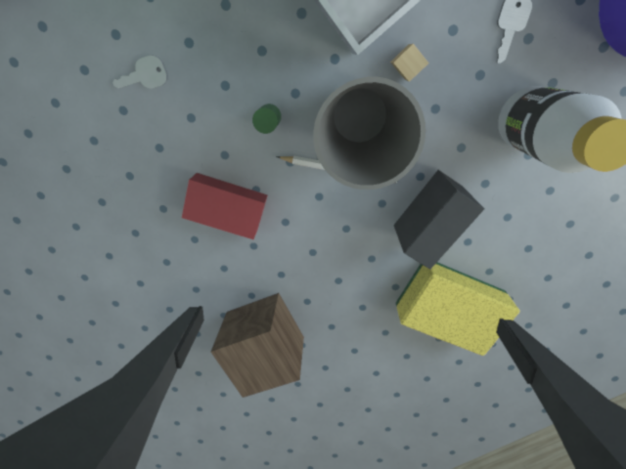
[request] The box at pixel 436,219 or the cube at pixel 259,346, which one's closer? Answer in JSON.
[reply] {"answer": "box"}
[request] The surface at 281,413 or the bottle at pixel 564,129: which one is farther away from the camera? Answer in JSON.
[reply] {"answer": "surface at 281,413"}
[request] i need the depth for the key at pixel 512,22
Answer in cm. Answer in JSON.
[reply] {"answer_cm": 28.9}
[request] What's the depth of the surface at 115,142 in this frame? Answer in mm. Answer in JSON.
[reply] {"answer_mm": 341}
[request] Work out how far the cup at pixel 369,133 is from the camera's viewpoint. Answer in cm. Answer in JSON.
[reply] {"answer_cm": 32.5}
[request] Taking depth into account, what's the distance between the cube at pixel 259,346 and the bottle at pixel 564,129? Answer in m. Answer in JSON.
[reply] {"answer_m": 0.282}
